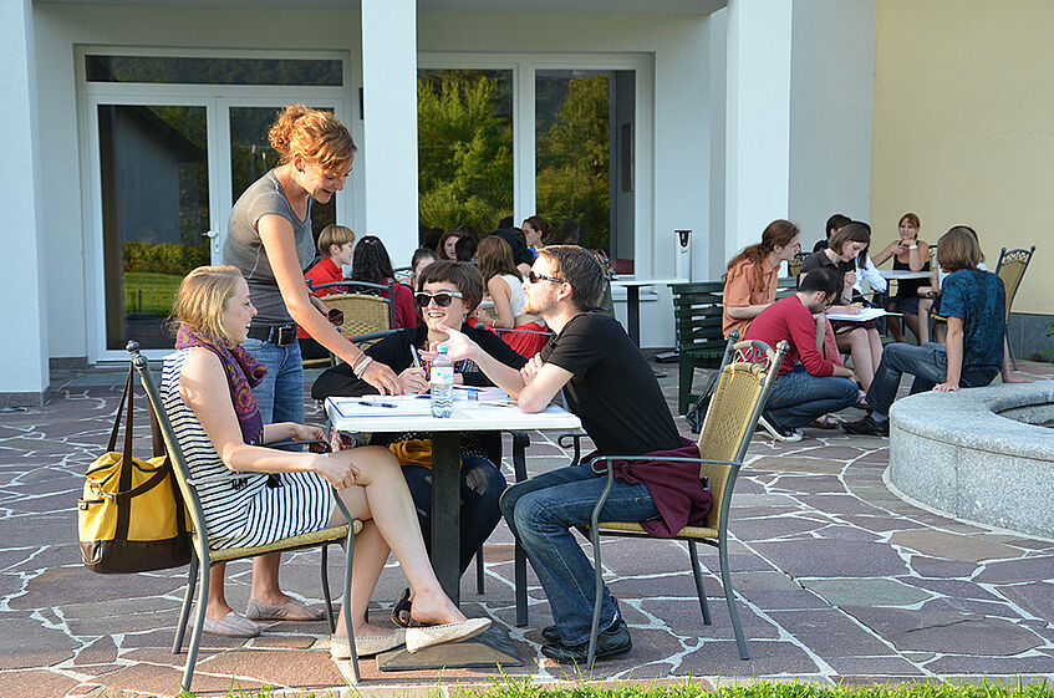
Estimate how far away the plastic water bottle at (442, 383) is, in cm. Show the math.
Edge pixels: (442, 348), (442, 418)
Real span ≈ 21.5 cm
Apparent span = 418 - 348 = 70 px
Focal length ≈ 1180 px
Depth = focal length * real span / apparent span = 1180 * 21.5 / 70 = 362.4 cm
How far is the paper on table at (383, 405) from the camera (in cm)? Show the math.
Edge pixels: (324, 407), (430, 405)
Real span ≈ 34.5 cm
Apparent span = sqrt((430 - 324)^2 + (407 - 405)^2) = 106 px
Depth = focal length * real span / apparent span = 1180 * 34.5 / 106 = 384.1 cm
